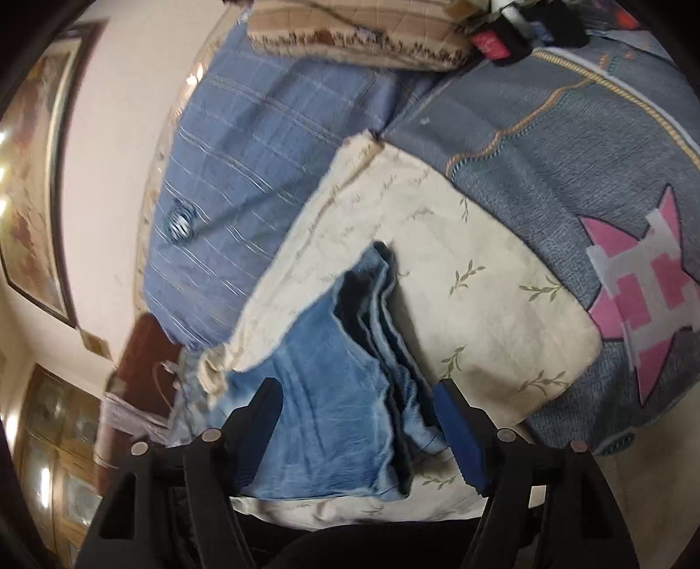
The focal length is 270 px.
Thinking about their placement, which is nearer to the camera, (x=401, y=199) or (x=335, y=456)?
(x=335, y=456)

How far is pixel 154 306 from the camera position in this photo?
2.693 ft

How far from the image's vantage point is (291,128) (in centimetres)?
41.8

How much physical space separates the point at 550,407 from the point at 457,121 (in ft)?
0.770

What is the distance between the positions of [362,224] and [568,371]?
22.5 centimetres

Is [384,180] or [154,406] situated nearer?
[384,180]

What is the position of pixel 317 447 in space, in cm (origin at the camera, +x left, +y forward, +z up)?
(2.9, 18.9, -10.9)

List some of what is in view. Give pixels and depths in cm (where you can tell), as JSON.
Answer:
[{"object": "jeans", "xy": [363, 350], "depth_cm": 16.4}, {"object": "pink star", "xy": [634, 280]}]

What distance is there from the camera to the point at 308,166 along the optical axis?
45.7cm

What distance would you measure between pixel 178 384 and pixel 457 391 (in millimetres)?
1046

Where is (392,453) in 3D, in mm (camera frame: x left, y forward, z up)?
(-19, 120, -73)

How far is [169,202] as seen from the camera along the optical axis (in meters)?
0.563

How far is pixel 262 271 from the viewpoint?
2.056 feet

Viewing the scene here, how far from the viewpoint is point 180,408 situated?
28.59 inches

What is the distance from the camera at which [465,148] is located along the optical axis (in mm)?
167

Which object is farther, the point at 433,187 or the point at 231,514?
the point at 433,187

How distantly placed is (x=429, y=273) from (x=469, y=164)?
0.087 m

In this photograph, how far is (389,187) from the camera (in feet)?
0.804
